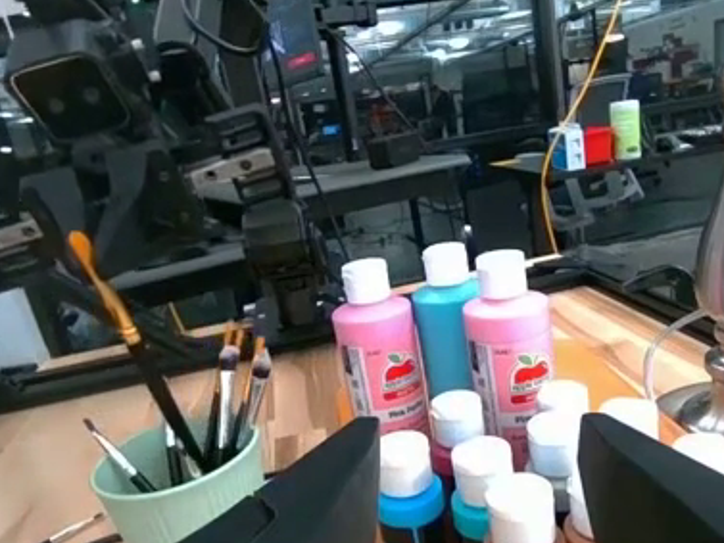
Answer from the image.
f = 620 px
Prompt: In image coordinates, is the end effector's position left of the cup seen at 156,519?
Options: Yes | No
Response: No

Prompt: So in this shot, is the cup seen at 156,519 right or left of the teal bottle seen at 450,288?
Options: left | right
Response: left

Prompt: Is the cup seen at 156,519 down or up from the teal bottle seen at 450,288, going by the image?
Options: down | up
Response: down

